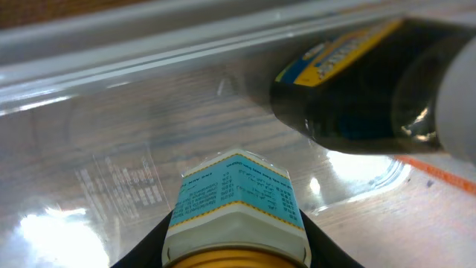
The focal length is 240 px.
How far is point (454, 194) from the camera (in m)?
0.19
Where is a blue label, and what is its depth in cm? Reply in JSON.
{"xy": [235, 182], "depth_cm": 7.2}
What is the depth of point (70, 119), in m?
0.13
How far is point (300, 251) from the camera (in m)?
0.07
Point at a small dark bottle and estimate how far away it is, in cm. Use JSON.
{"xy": [358, 93], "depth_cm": 6.6}
